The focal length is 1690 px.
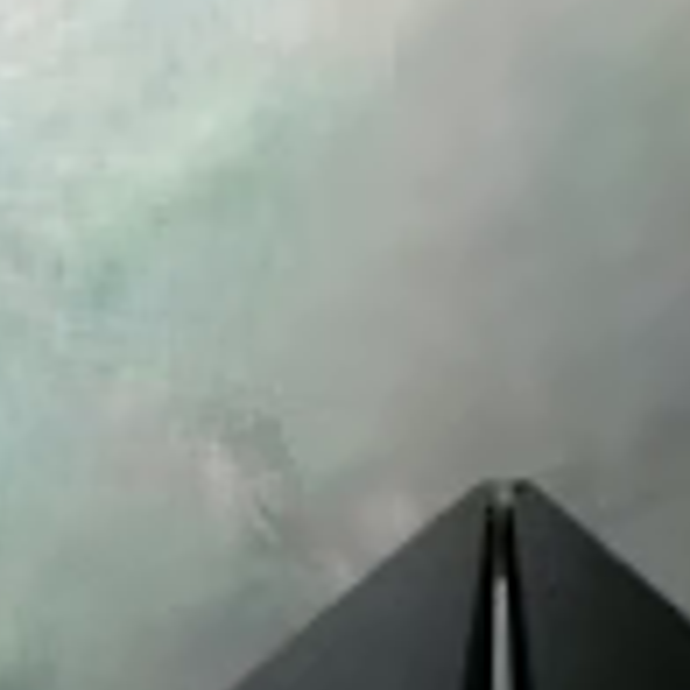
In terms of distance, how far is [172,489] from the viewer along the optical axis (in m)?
0.330

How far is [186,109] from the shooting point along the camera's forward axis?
12.56 inches

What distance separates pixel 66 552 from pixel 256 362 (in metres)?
0.051

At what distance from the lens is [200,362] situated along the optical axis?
0.327 meters

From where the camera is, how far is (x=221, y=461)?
332 millimetres

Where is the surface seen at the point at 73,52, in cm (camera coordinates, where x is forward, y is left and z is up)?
(31.2, 5.0, 5.4)

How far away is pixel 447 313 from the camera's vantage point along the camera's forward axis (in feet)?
1.116

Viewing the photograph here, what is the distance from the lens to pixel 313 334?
1.092 ft

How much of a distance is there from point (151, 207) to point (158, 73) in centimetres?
2.5

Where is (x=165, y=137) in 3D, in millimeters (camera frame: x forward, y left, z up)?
(319, 34, 39)

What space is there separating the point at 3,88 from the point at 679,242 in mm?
141

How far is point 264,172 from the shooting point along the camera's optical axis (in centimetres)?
32.5

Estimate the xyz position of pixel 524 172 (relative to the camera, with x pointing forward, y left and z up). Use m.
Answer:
(0.340, -0.036, 0.035)

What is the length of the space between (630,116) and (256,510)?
0.362 ft

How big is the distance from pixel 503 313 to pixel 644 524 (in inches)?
2.29

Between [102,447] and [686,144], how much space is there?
0.135m

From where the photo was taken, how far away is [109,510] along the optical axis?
0.327 m

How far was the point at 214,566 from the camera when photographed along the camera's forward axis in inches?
13.19
